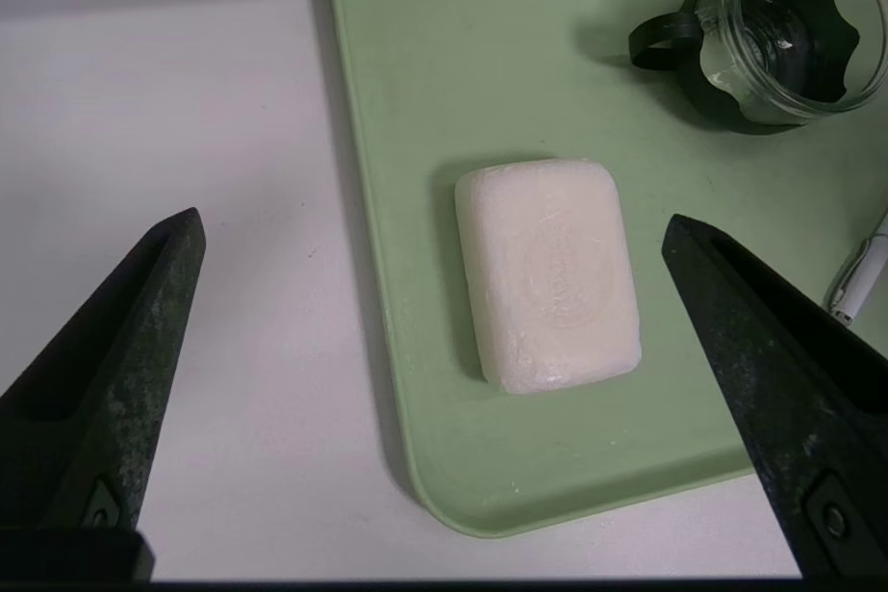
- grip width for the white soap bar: 63 millimetres.
